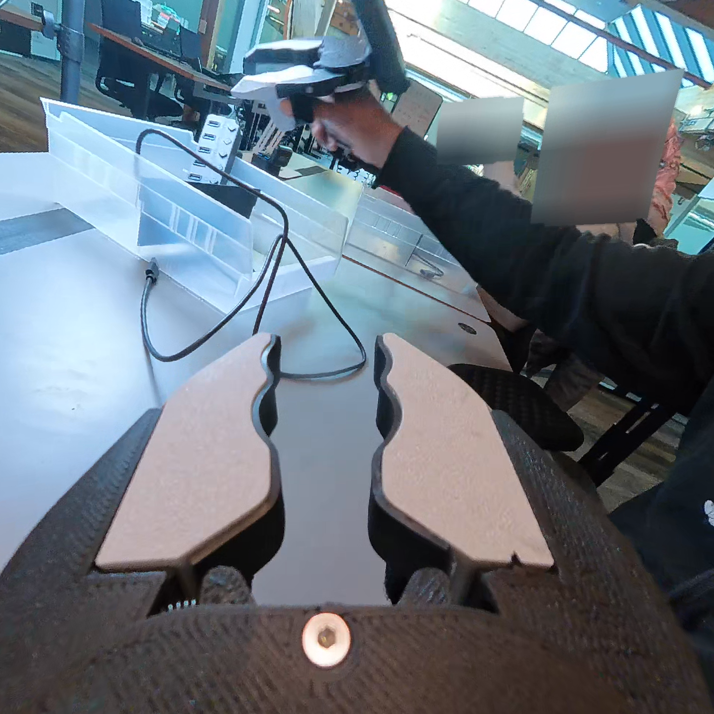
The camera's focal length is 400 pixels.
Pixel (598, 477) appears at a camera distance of 0.856 m.
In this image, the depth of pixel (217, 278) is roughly 0.389 m.
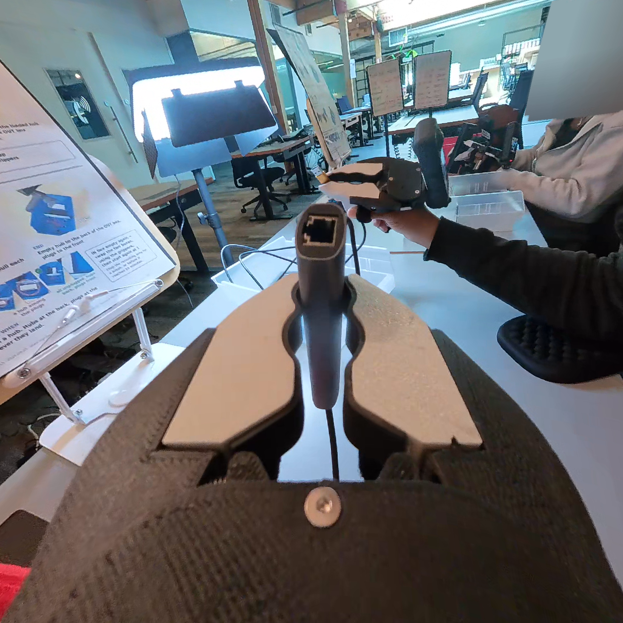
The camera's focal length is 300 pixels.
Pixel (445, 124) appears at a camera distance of 2.265 m.
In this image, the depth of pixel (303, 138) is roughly 3.481 m.
